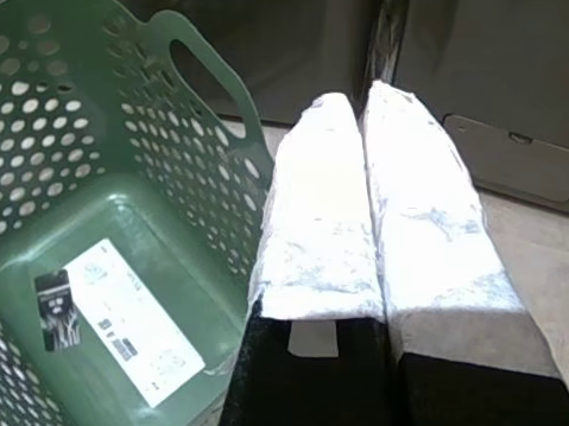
**Depth of the spot at pixel (29, 369) from the viewer, in centimeters? Round it. Digits only.**
83

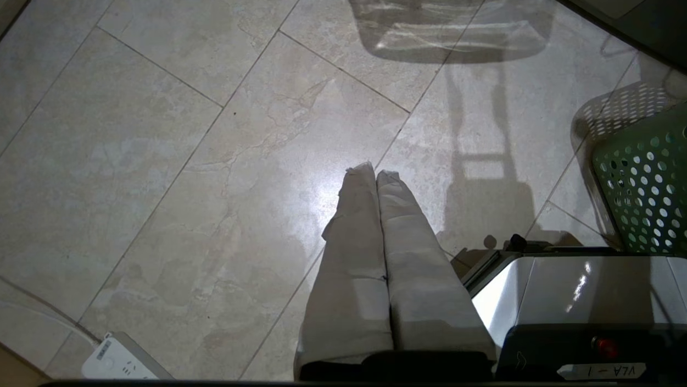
**Depth of the spot at pixel (536, 17) from the viewer, in centimeters? Round it. Digits only.**
78

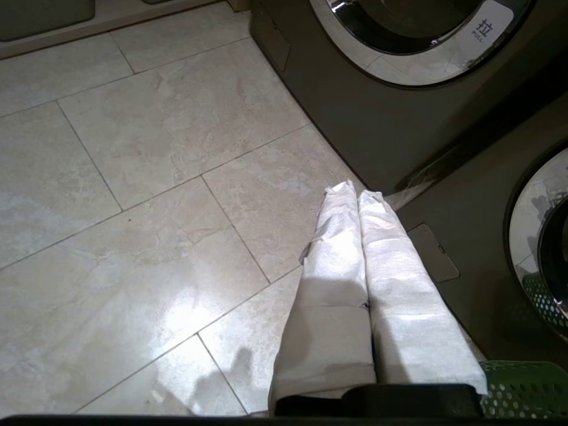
**Depth of the spot at pixel (534, 49) from the viewer, in centimeters? Round it. Digits only.**
55

